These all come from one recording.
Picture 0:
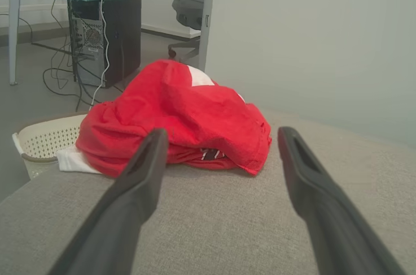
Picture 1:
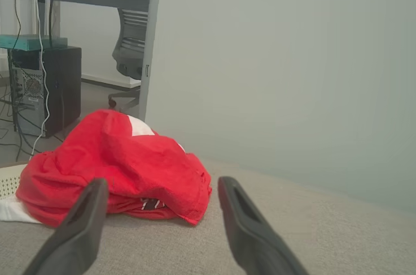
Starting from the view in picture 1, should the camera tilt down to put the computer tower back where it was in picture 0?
yes
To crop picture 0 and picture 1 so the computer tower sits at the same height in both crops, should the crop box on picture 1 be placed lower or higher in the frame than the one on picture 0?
lower
